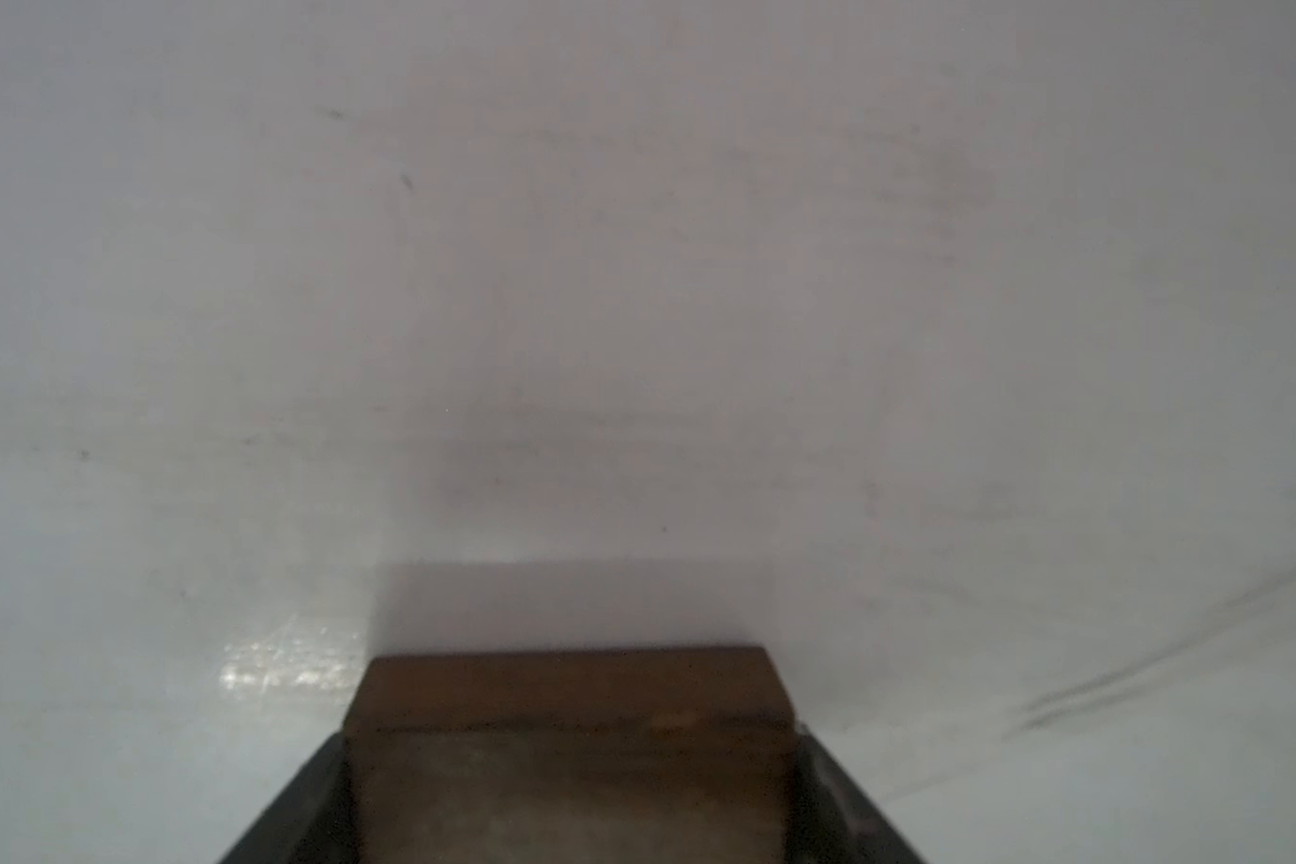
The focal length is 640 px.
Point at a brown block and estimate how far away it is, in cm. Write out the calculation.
Position in the image: (554, 777)
Edge pixels: (353, 785), (789, 773)
Apparent span = √((789 - 353)² + (785 - 773)²) = 436 px
Actual span ≈ 5.8 cm
Depth = focal length · actual span / apparent span = 640 · 5.8 / 436 = 8.5 cm
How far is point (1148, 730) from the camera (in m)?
0.10
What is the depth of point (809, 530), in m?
0.09
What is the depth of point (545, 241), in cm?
8.1
